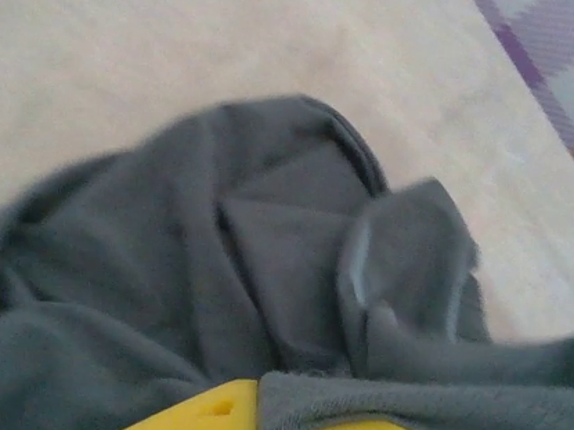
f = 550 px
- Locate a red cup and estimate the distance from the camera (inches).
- This photo doesn't show any red cup.
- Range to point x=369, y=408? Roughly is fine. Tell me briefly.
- It's roughly 3 inches from the lens.
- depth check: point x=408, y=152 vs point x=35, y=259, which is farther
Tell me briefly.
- That would be point x=408, y=152.
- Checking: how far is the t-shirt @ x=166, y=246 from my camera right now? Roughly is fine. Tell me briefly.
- Its depth is about 12 inches.
